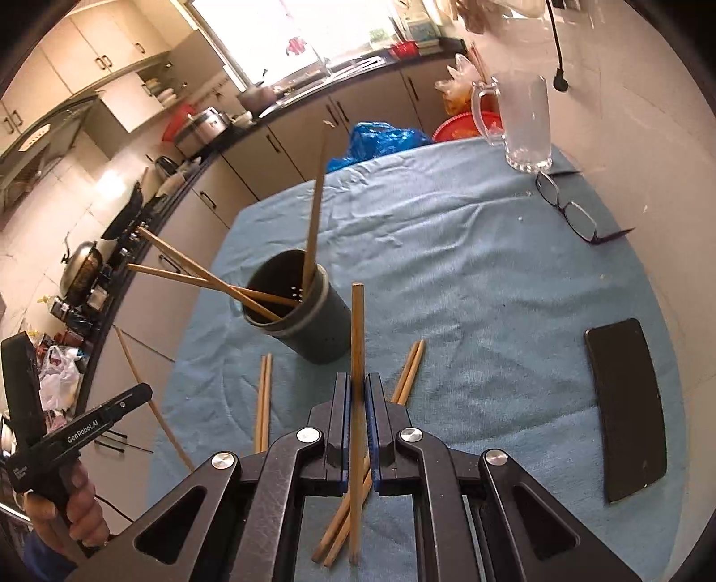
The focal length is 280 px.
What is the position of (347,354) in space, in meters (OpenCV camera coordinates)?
(-0.006, 0.048, 0.288)

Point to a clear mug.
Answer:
(524, 121)

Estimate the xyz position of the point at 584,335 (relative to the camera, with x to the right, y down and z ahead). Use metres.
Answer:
(0.217, 0.025, 0.189)

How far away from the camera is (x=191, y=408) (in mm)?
338

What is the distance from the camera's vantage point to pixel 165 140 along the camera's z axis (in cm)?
132.5

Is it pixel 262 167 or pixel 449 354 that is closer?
pixel 449 354

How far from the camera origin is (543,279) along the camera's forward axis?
23.5 cm

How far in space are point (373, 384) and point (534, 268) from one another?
241 mm

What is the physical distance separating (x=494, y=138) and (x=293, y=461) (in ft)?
1.569

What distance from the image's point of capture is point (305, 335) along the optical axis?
9.45 inches

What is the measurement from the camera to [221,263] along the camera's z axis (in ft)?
1.682

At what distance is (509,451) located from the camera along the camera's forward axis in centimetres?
17.5

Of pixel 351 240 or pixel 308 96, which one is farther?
pixel 308 96

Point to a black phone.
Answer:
(627, 412)

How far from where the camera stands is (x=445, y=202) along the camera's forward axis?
1.133 feet

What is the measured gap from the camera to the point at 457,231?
1.026ft

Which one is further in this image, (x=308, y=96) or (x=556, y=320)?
(x=308, y=96)

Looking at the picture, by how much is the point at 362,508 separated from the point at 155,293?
1.092 m

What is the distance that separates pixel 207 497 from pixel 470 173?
46.0cm
